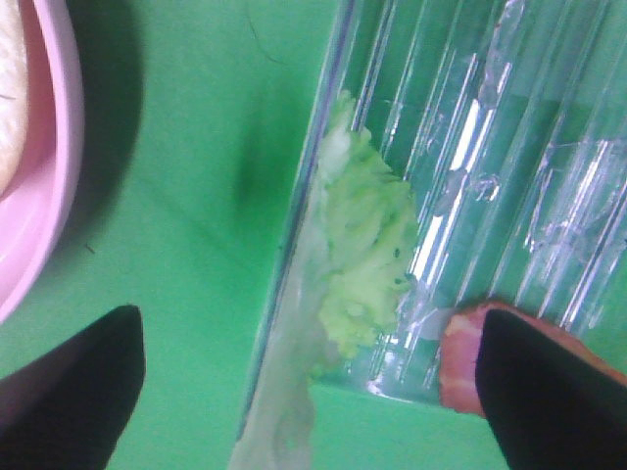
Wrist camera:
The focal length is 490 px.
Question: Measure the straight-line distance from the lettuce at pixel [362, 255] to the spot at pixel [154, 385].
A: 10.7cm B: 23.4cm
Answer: A

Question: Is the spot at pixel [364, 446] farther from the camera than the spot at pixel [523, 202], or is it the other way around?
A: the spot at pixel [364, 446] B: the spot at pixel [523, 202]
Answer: A

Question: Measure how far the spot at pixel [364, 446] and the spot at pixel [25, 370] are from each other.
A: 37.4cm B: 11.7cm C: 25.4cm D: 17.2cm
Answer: D

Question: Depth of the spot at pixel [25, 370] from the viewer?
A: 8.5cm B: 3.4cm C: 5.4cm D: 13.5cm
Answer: A

